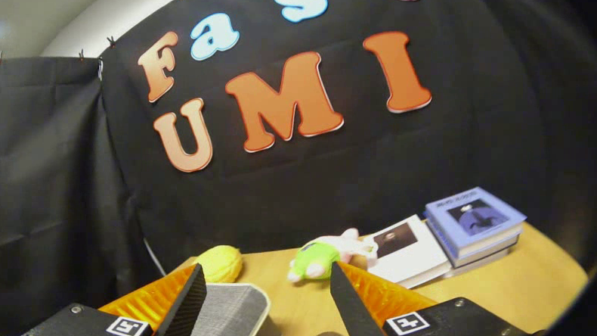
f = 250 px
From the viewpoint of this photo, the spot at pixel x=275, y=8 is 75.0 cm away.
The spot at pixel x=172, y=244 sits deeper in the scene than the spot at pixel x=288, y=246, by 14.2 cm.
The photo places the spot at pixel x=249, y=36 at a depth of 79.5 cm.
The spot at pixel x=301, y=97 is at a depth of 79.8 cm.
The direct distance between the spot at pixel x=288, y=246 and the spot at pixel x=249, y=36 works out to 92.8 cm.
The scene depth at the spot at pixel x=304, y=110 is 80.6 cm.
